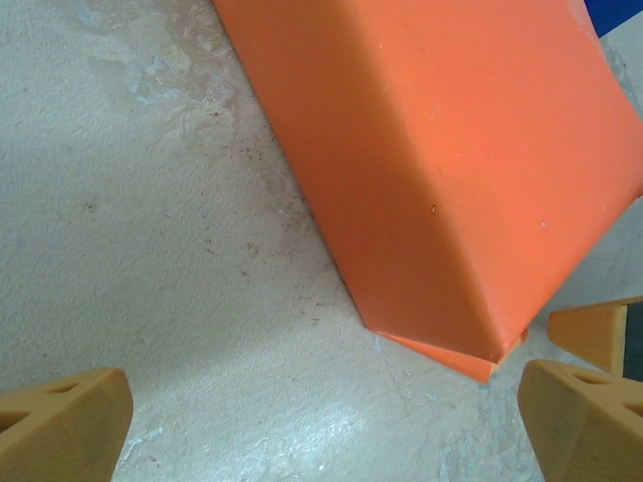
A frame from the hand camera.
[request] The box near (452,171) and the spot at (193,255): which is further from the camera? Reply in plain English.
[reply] Ranking the box near (452,171) and the spot at (193,255) by depth, the farther comes out as the spot at (193,255).
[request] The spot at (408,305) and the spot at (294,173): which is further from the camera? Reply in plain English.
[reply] Ranking the spot at (408,305) and the spot at (294,173) by depth, the farther comes out as the spot at (294,173).
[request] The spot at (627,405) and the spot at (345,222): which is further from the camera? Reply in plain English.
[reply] Ranking the spot at (627,405) and the spot at (345,222) by depth, the farther comes out as the spot at (345,222).
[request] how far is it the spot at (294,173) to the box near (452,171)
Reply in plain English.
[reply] The Euclidean distance from the spot at (294,173) to the box near (452,171) measures 7.3 cm.
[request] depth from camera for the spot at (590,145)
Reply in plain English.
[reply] From the lens, the spot at (590,145) is about 16.4 cm away.
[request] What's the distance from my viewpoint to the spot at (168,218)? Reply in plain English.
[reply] The camera sees the spot at (168,218) at a depth of 14.4 cm.
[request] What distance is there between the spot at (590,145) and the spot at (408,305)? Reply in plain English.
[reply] The distance separating the spot at (590,145) and the spot at (408,305) is roughly 10.6 cm.
